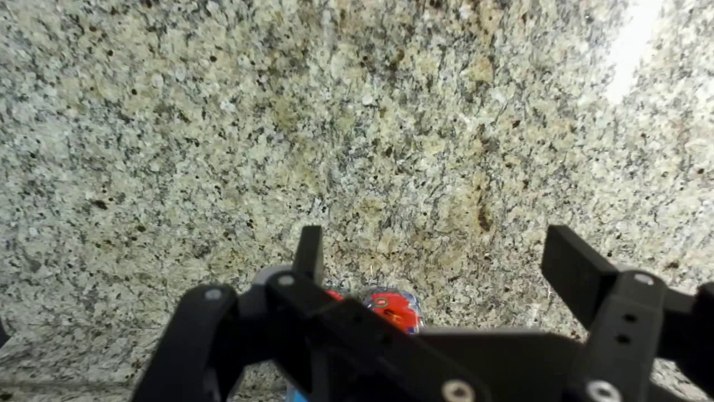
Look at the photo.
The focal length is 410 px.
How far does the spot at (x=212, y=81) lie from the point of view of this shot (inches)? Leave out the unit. 13.7
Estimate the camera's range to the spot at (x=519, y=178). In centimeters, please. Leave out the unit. 40.6
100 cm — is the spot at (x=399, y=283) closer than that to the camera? Yes.
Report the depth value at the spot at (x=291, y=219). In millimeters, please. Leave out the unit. 413
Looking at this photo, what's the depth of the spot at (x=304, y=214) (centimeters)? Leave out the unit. 41.1
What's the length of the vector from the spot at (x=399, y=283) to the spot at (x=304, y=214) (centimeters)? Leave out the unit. 13.6
